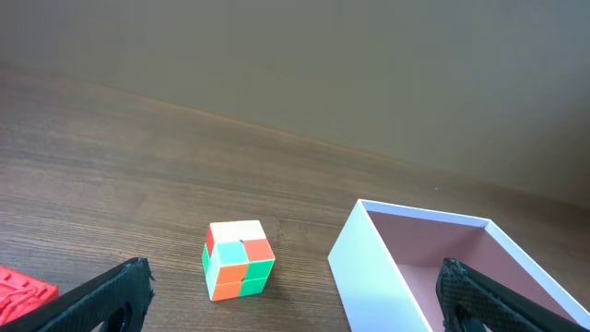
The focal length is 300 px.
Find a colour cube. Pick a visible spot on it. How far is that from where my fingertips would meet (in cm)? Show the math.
Where the fingertips would meet: at (292, 272), depth ≈ 9.5 cm
Colour cube: at (238, 256), depth ≈ 25.2 cm
Ahead = object depth − fingertip depth = 25.2 − 9.5 = 15.7 cm
Right of the fingertips ≈ -4.8 cm
Down from the fingertips ≈ 4.2 cm
Straight-line distance = √(ahead² + right² + down²) = √(15.7² + (-4.8)² + 4.2²) = 16.9 cm
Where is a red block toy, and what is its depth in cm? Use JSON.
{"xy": [25, 293], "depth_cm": 16.2}
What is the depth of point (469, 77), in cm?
60.2
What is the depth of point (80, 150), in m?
0.379
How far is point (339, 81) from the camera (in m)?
0.585
